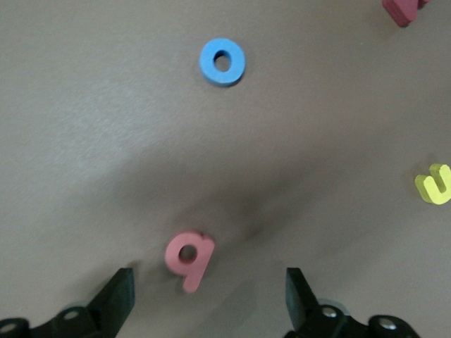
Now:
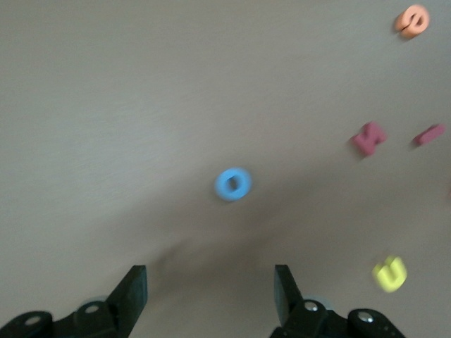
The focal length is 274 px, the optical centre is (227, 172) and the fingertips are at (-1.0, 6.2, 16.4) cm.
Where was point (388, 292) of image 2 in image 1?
[437, 204]
